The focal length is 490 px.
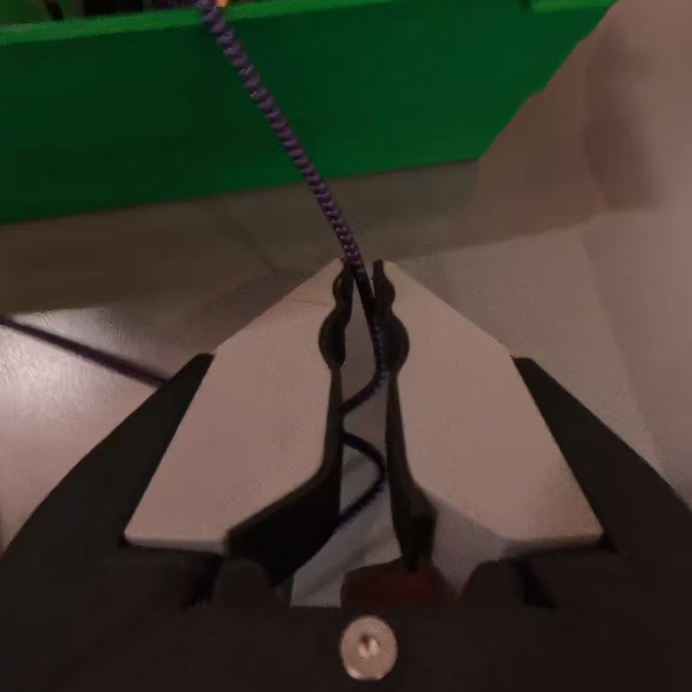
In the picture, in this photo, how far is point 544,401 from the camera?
85 millimetres

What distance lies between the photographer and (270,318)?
0.107m

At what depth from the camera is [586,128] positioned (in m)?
0.214

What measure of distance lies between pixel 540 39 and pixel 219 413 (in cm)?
12.8

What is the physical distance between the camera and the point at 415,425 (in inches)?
3.20

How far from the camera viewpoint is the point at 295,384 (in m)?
0.090

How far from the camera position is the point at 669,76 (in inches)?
8.68

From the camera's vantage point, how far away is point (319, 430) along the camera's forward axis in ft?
0.265

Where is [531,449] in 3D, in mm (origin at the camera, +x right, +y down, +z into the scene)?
(29, 16, 77)

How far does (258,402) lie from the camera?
87mm

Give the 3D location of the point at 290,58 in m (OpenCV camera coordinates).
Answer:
(-0.014, -0.072, 0.117)

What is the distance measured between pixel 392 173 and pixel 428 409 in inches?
5.89

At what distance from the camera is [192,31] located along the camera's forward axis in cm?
10.2

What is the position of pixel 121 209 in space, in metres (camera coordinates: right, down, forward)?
(-0.091, -0.056, 0.199)
